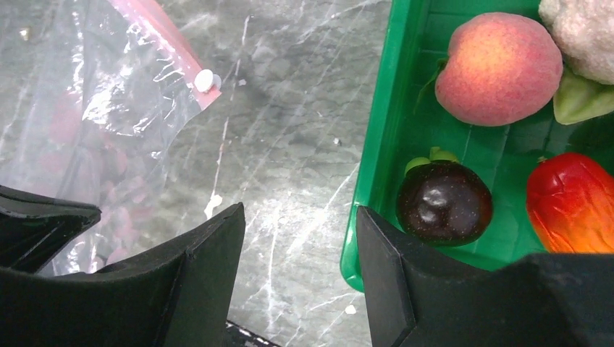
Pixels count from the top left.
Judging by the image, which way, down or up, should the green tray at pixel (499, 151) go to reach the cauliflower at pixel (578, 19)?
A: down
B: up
B
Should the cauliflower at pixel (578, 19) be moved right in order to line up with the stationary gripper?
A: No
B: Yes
A
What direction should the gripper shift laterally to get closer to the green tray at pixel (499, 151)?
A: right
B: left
A
